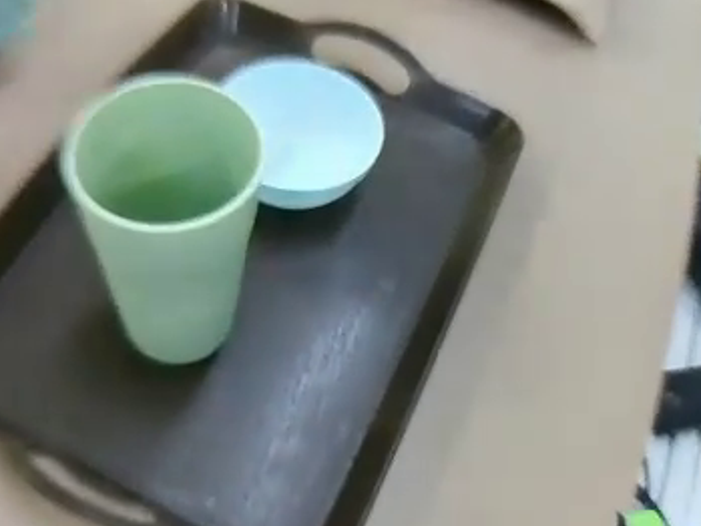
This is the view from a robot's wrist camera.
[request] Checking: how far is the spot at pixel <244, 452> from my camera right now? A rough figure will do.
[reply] 40 centimetres
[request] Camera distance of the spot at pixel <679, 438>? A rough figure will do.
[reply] 62 centimetres
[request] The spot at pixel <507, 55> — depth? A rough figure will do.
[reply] 63 centimetres
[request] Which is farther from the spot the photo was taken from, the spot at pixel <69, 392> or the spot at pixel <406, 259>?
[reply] the spot at pixel <406, 259>
